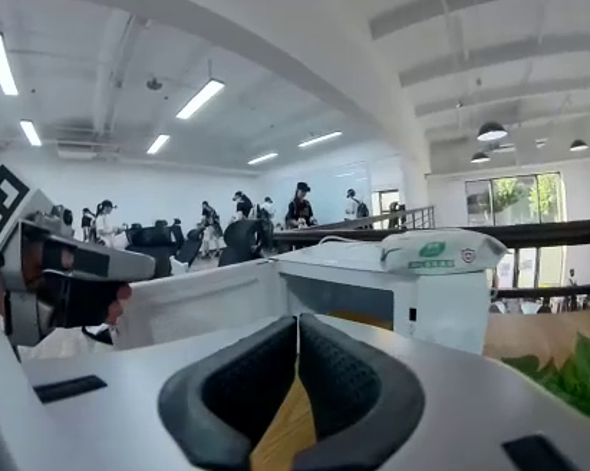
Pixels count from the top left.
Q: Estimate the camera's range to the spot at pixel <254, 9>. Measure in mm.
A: Roughly 902 millimetres.
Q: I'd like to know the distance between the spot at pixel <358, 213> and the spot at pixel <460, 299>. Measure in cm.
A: Roughly 485 centimetres.
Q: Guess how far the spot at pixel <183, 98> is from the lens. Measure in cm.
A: Roughly 354 centimetres.
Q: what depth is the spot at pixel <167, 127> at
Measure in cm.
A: Roughly 465 centimetres.
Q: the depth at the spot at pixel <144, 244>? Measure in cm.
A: Roughly 171 centimetres.
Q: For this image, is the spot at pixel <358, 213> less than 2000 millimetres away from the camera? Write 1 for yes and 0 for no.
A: 0
